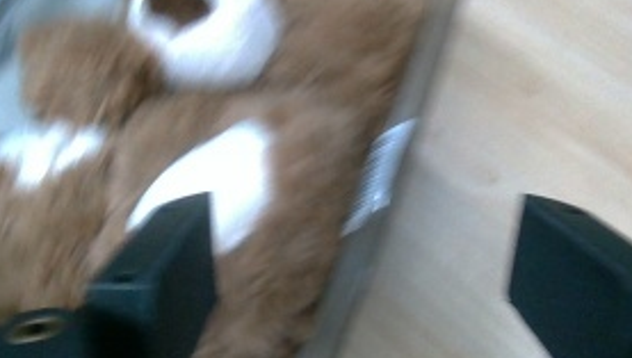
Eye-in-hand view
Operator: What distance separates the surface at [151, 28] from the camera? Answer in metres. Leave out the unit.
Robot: 0.191
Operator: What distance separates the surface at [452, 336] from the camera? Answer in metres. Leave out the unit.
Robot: 0.250
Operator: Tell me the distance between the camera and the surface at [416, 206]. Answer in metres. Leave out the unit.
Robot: 0.282
